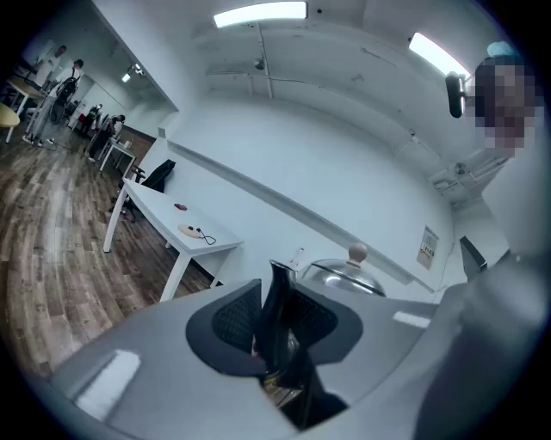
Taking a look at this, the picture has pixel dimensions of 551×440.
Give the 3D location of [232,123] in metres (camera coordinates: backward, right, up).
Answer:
(-1.885, -0.722, 1.656)

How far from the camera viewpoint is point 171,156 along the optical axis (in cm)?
210.0

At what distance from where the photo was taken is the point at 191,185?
1.929 meters

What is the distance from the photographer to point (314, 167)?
1.616 metres

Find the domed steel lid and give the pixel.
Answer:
[344, 276]

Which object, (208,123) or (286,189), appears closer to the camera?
(286,189)

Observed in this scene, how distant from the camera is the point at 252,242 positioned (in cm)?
166.8

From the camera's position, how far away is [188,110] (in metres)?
2.034

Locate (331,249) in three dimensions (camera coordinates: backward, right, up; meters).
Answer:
(-1.550, 0.726, -0.392)

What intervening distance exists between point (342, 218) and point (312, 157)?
0.908 meters

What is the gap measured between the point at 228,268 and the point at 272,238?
734 mm

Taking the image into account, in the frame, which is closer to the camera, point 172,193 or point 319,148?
point 319,148

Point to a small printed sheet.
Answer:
[428, 247]

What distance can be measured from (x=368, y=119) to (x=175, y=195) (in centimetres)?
337.0

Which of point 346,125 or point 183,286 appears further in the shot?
point 346,125

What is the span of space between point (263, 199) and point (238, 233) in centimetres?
57.6

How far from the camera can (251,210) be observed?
5.712ft

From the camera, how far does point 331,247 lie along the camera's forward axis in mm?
1555

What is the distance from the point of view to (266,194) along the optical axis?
175.8 centimetres
